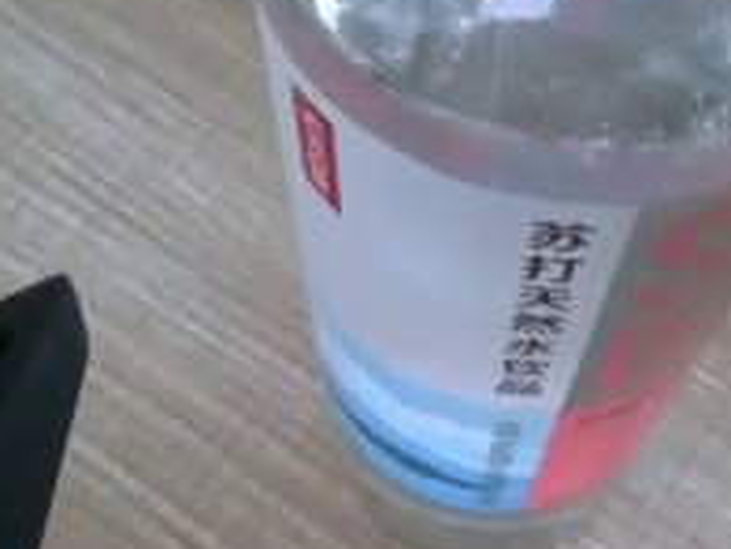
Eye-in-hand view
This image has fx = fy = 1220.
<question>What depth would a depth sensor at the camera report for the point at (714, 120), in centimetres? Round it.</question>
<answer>10 cm</answer>
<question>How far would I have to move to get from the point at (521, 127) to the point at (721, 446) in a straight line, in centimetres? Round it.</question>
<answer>16 cm</answer>
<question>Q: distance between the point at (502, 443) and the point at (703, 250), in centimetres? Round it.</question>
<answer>5 cm</answer>
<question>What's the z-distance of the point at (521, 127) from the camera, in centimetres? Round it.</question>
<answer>10 cm</answer>
